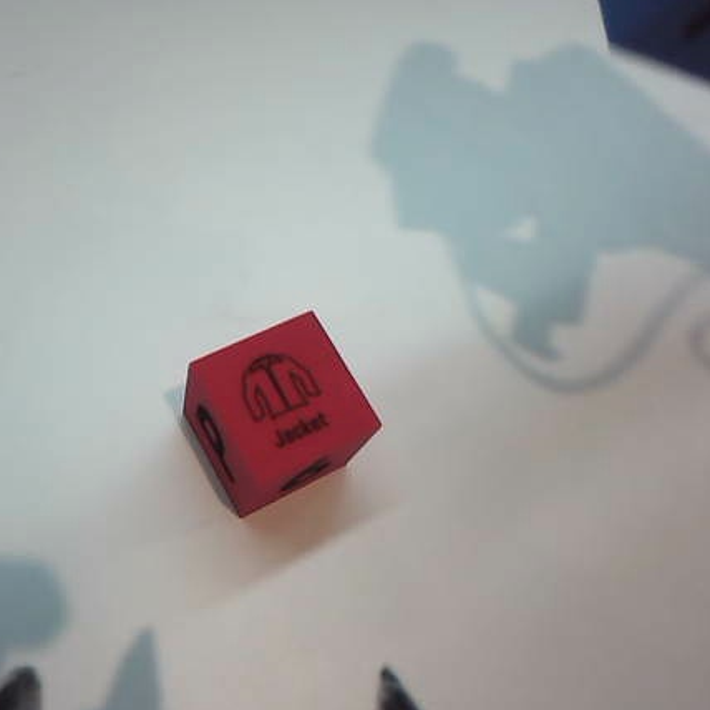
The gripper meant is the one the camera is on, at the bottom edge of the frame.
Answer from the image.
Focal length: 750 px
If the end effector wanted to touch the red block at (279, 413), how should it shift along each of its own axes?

0.008 metres right, 0.052 metres down, 0.161 metres forward

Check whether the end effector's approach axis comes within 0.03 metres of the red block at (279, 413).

no

